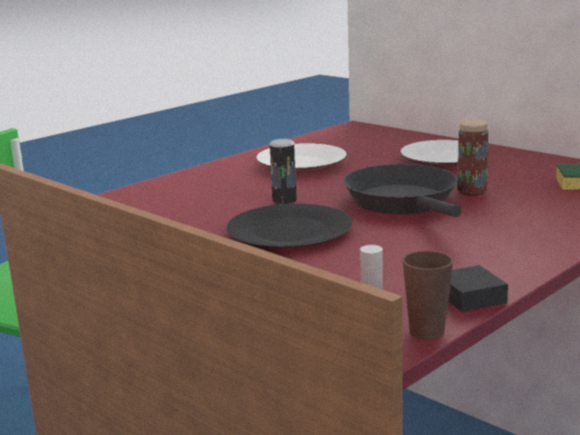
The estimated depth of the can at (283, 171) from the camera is 1.81 metres.
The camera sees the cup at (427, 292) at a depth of 1.21 metres.
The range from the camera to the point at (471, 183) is 1.84 metres.
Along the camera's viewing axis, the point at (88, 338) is 1.69 metres out.
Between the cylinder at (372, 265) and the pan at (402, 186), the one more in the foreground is the cylinder.
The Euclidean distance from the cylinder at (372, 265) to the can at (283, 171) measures 0.49 metres.
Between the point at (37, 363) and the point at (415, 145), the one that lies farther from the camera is the point at (415, 145).
